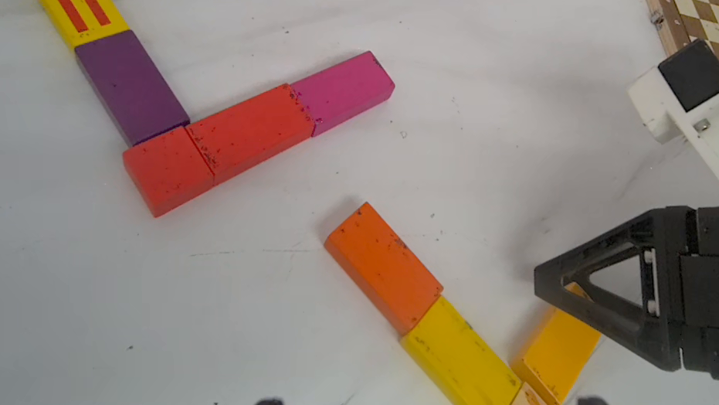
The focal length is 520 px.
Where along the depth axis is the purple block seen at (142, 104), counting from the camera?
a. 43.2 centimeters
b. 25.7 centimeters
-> b
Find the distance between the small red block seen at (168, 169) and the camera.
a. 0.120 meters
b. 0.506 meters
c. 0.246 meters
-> c
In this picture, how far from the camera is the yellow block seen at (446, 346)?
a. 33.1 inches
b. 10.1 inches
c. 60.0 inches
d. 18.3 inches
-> b
